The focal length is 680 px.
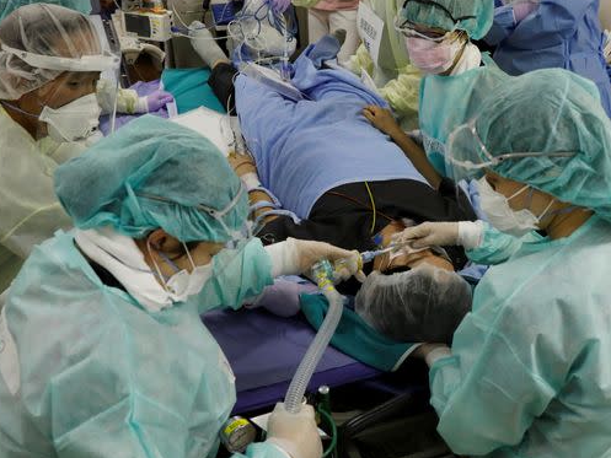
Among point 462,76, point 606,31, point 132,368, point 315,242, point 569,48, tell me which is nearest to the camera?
point 132,368

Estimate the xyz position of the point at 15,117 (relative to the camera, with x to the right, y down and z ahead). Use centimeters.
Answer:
(-66, -26, 158)

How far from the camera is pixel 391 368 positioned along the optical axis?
1528 mm

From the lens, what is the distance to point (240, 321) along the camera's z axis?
5.47 ft

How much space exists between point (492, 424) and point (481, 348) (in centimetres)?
13

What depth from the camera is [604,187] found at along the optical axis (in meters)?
1.03

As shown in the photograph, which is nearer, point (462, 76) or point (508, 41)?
point (462, 76)

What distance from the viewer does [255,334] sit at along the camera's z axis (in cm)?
163

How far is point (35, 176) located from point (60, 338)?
1.99ft

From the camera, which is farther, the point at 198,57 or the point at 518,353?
the point at 198,57

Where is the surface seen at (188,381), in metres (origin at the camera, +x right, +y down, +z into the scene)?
(-0.18, 0.23, 1.04)

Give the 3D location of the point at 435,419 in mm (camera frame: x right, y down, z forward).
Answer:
(297, 432, 1555)

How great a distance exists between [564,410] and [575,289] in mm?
223

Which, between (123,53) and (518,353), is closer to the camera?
(518,353)

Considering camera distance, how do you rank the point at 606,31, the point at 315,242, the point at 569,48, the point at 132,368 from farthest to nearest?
the point at 606,31
the point at 569,48
the point at 315,242
the point at 132,368

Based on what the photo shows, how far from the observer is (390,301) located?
56.7 inches

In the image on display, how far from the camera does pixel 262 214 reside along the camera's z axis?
190 cm

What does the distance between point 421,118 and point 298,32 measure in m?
1.28

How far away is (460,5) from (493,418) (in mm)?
1305

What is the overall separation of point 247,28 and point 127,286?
1.85 metres

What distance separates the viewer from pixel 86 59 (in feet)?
5.03

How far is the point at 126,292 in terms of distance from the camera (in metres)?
1.03

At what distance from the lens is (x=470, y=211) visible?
74.0 inches
